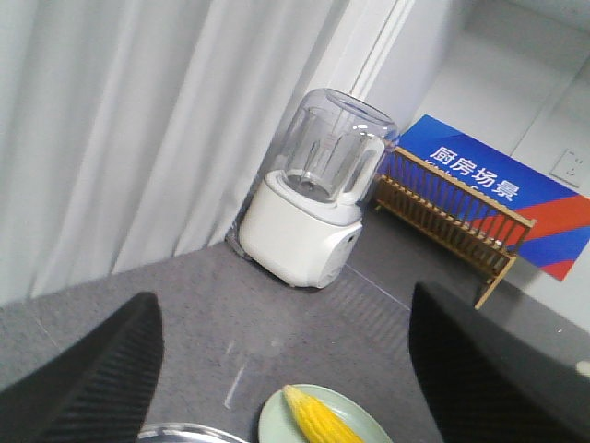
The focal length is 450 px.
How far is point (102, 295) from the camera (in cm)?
66.4
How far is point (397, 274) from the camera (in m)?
1.14
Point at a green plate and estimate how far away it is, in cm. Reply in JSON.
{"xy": [277, 426], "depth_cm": 57.4}
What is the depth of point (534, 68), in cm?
135.2
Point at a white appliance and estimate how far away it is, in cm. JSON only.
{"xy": [300, 228], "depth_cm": 82.5}
